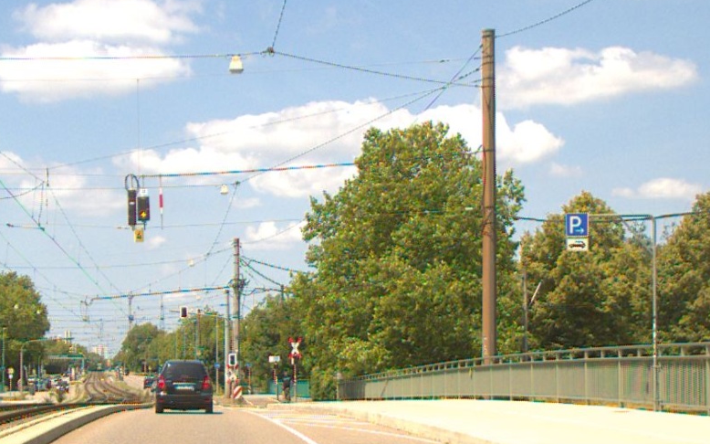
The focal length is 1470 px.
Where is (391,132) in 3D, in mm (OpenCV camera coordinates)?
(1874, -4480, 79501)

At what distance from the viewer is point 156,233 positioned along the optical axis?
154ft

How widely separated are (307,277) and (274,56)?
4671 cm

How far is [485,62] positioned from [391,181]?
98.7 ft

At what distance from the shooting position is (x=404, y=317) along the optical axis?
7482 cm

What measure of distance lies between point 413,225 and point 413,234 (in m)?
0.47

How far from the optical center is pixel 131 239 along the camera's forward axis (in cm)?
4674

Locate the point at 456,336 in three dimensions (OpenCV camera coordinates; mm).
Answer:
(5132, 5562, 75344)

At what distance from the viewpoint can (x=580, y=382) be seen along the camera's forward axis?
112 ft

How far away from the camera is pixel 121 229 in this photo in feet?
155

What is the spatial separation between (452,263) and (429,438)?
49.2 metres

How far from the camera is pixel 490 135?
47.9m

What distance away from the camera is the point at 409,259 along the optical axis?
77.8m

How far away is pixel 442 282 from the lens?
75.1 meters

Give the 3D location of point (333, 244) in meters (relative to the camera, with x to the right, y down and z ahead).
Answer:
(-1.17, 1.13, 79.50)

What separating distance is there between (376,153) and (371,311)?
8208mm

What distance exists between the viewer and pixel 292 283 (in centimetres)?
7829

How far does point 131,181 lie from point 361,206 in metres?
32.3
